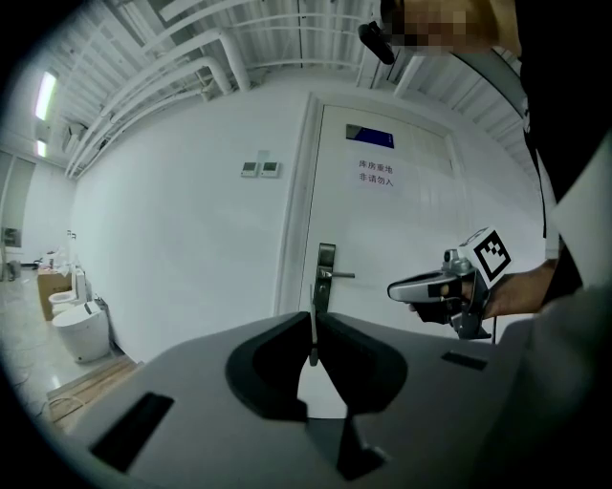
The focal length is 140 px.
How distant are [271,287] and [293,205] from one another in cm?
38.3

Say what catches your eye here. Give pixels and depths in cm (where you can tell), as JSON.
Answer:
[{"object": "sign", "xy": [378, 173], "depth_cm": 66.6}, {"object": "door lock", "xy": [325, 279], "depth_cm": 62.7}, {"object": "key", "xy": [312, 333]}]

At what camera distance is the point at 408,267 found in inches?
24.60

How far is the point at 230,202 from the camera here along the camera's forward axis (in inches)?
26.49

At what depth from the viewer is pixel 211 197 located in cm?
68.0

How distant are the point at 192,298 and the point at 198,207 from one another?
0.505 metres

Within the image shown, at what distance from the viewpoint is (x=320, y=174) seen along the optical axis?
0.673 meters

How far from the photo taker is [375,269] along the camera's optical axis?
629mm

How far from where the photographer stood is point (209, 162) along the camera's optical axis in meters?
0.698

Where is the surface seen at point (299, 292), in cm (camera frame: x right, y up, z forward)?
(-3.6, -22.7, 63.2)

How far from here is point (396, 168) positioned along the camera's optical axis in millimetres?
666

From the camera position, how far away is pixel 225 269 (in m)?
0.648

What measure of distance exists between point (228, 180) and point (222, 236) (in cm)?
30.1

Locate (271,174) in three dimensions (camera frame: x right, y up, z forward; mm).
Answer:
(-184, 343, 671)

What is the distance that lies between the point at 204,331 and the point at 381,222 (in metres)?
1.105
